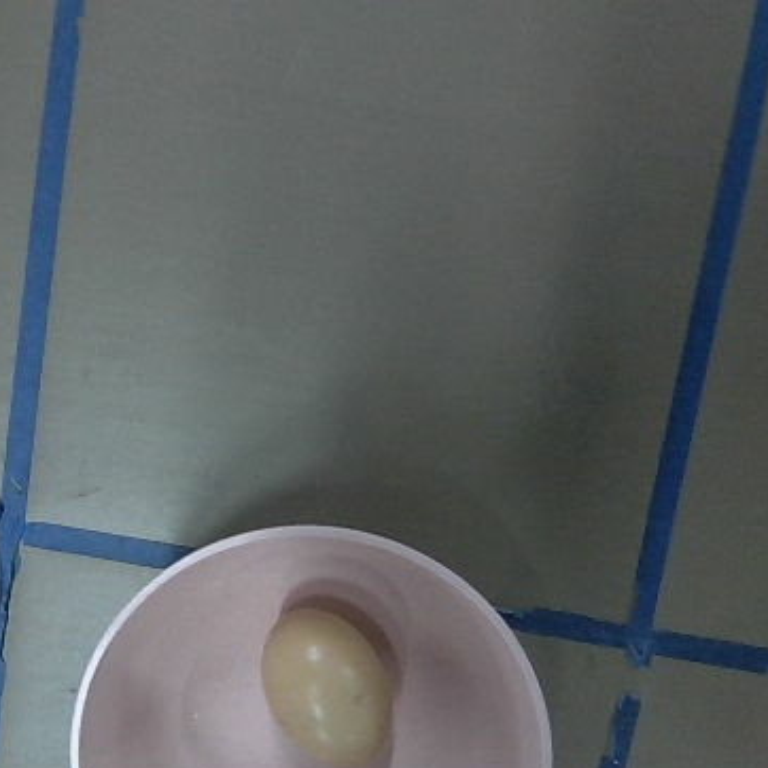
Does the egg at [329, 679] measure wider than 100 millimeters across? (yes/no)

No.

